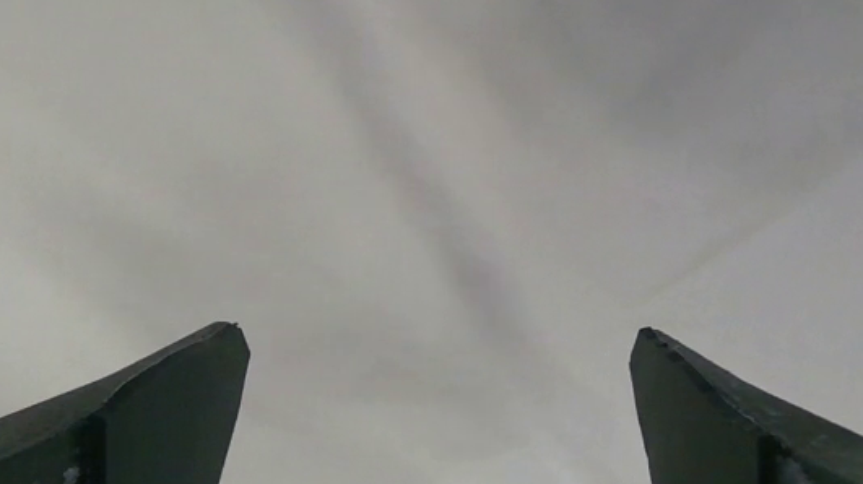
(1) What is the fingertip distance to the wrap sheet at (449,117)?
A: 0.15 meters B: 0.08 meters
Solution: A: 0.15 meters
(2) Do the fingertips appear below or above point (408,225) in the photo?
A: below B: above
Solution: A: below
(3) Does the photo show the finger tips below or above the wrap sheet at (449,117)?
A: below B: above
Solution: A: below
